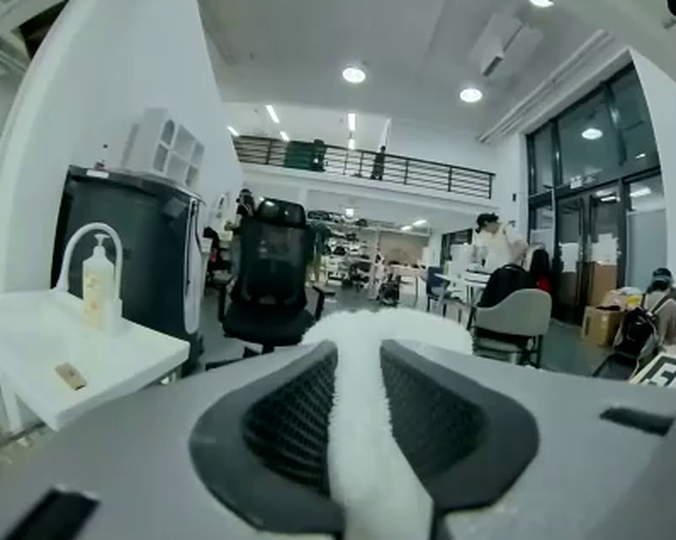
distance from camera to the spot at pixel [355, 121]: 645 cm
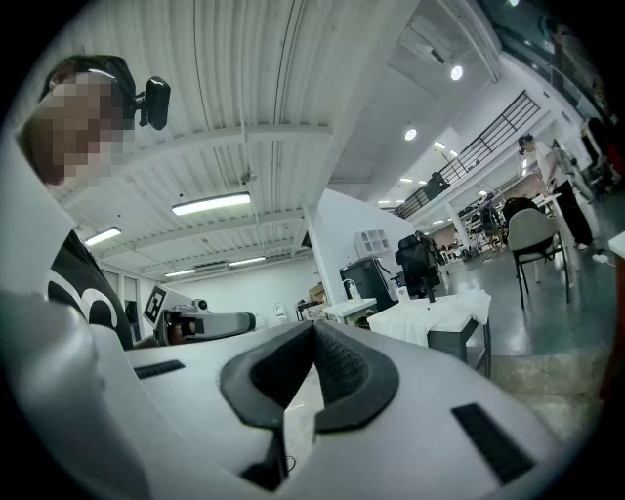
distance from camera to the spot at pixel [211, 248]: 375 cm
